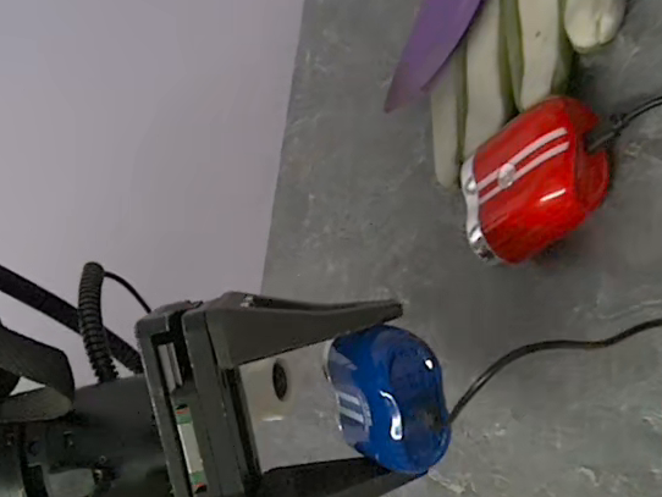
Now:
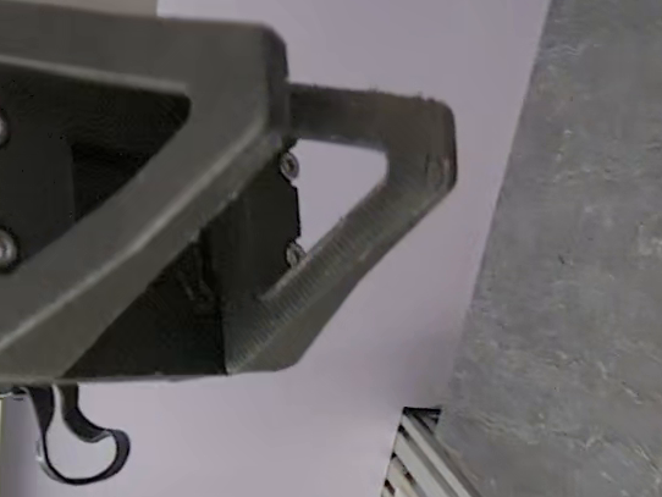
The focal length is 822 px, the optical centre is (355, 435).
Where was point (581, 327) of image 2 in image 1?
hidden
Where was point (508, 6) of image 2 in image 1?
[258, 88]
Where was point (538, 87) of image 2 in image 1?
[287, 160]
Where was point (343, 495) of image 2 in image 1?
out of view
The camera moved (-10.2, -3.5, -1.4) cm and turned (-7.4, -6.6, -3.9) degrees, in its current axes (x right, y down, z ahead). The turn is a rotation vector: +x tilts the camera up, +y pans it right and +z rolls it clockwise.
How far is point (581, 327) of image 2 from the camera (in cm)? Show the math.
Match in image 1: hidden, so can't triangulate
Estimated depth ≈ 56.5 cm
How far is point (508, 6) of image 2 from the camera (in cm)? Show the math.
Match in image 1: (258, 88)
Lens distortion: small, but non-square pixels can throw off triangulation
Estimated depth ≈ 64.3 cm
